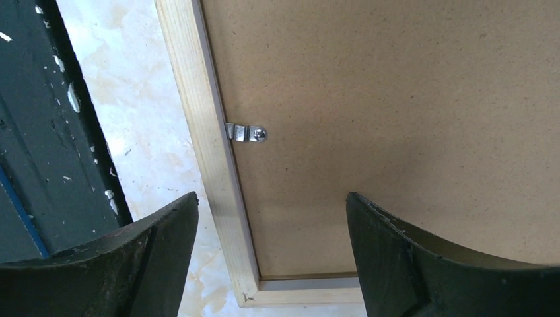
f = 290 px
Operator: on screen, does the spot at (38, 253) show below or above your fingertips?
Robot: In the picture, the spot at (38, 253) is below the fingertips.
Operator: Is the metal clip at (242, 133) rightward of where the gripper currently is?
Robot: no
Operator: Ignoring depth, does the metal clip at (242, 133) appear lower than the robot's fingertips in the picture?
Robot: No.
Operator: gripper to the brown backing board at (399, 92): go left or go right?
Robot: Right for the brown backing board at (399, 92).
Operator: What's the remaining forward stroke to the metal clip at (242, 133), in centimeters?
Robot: The metal clip at (242, 133): 2.1 centimeters.
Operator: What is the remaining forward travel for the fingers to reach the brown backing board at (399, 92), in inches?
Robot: Around 1.0 inches to go.
